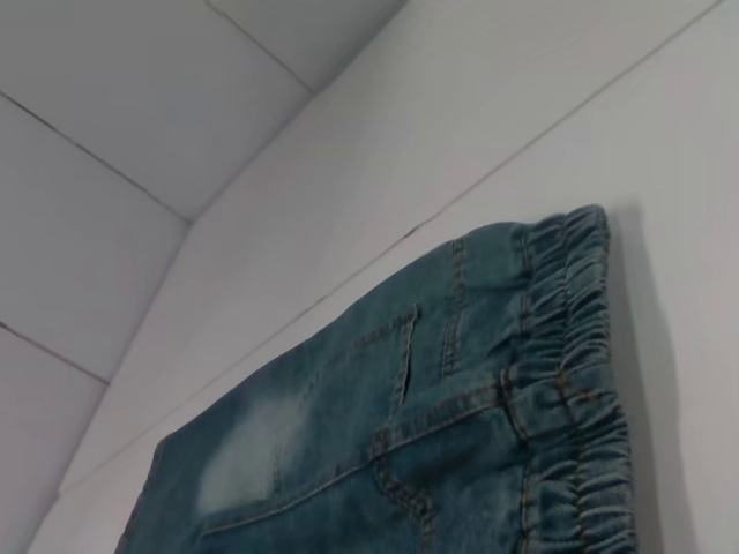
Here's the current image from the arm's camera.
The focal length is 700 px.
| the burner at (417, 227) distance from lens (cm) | Not in this picture. |
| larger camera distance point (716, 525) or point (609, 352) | point (609, 352) |
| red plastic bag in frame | No. |
